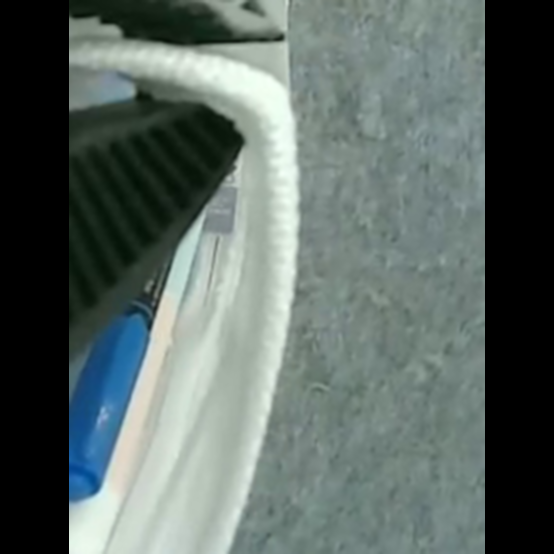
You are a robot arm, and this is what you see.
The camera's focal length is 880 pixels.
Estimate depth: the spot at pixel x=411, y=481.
The distance from the camera to the spot at pixel x=411, y=481 is 0.371 meters.
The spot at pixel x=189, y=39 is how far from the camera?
The camera is separated from the spot at pixel x=189, y=39 by 0.123 meters.
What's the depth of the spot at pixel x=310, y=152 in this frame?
Measured from the camera, the spot at pixel x=310, y=152 is 0.307 meters away.
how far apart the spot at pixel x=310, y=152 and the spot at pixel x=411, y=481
The Euclidean distance from the spot at pixel x=310, y=152 to the spot at pixel x=411, y=481 measures 0.147 meters.
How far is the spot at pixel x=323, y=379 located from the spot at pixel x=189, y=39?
The segment joining the spot at pixel x=323, y=379 and the spot at pixel x=189, y=39 has a length of 0.226 meters.
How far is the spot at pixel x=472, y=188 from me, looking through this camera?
The depth of the spot at pixel x=472, y=188 is 0.347 meters.
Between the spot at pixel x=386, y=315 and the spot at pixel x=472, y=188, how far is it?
A string stretched from the spot at pixel x=472, y=188 to the spot at pixel x=386, y=315 would measure 0.062 meters.
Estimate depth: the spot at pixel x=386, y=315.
The distance from the camera to the spot at pixel x=386, y=315 comes out to 0.342 meters.
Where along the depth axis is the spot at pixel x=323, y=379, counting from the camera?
The image puts the spot at pixel x=323, y=379 at a depth of 0.336 meters.
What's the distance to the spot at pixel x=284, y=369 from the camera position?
The distance from the camera to the spot at pixel x=284, y=369 is 0.326 meters.
